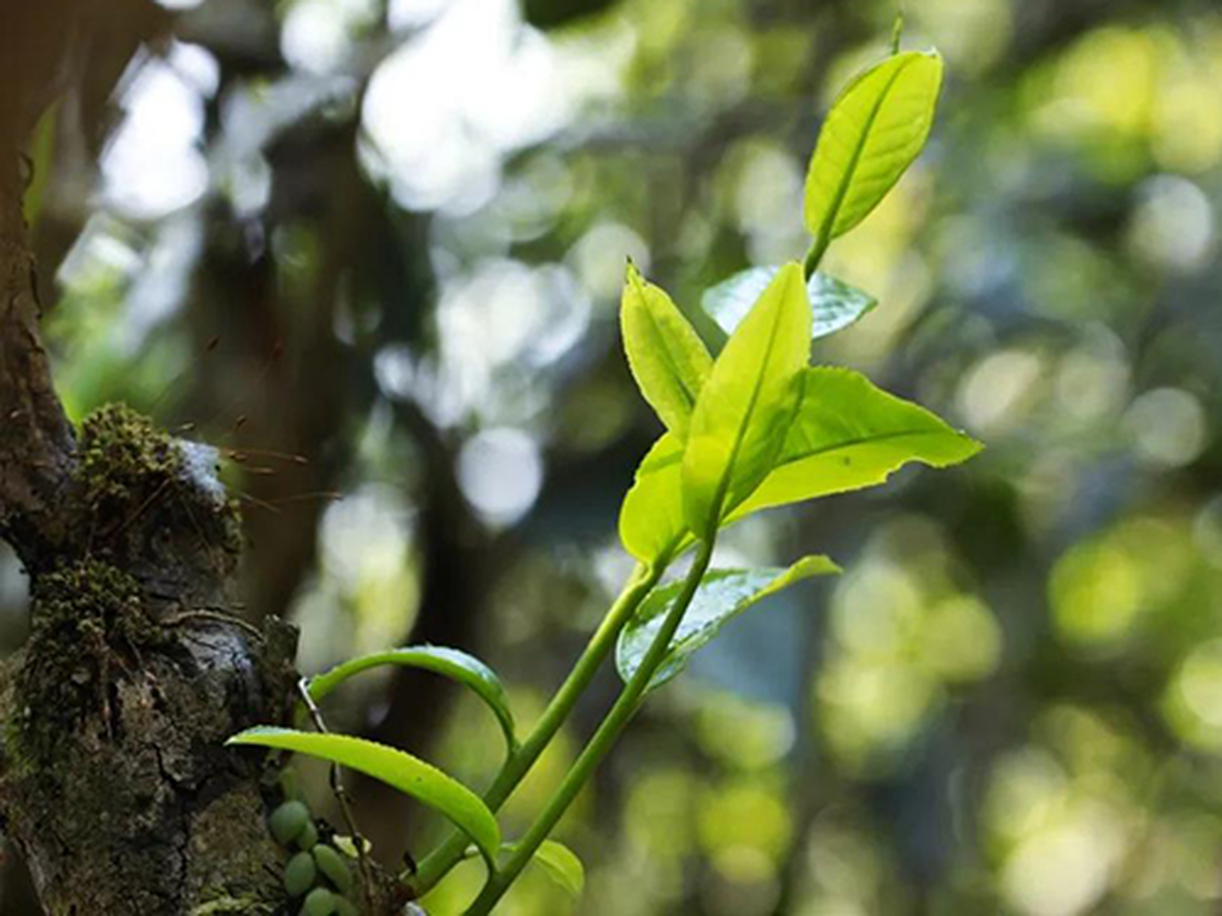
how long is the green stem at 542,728 Roughly 2.3 in at its longest.
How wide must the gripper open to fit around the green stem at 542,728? Something like 0.1 in.
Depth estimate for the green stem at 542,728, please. 14.7 in.
